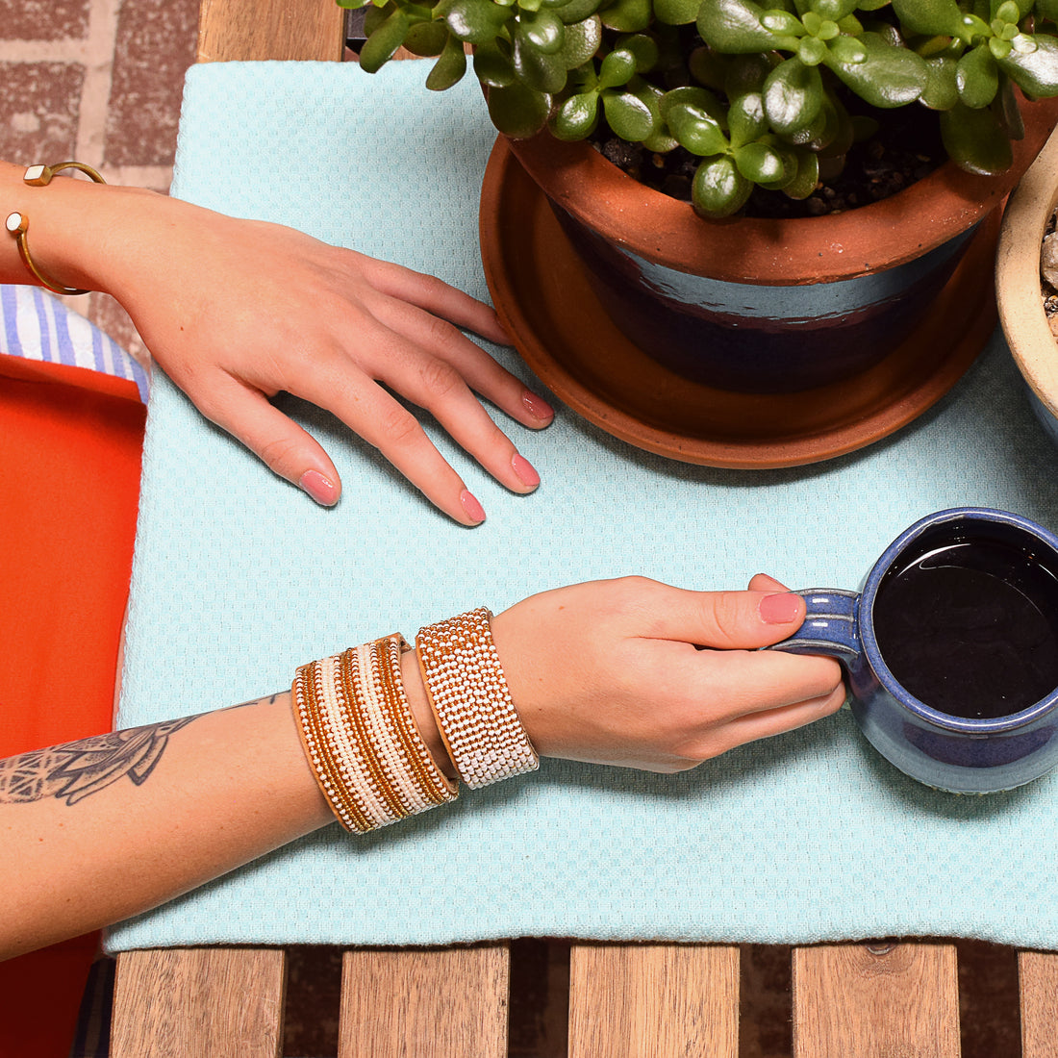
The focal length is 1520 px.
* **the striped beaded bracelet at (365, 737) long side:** 6 cm
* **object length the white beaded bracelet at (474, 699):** 6 cm
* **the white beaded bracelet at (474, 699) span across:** 3 cm
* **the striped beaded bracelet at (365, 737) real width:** 4 cm
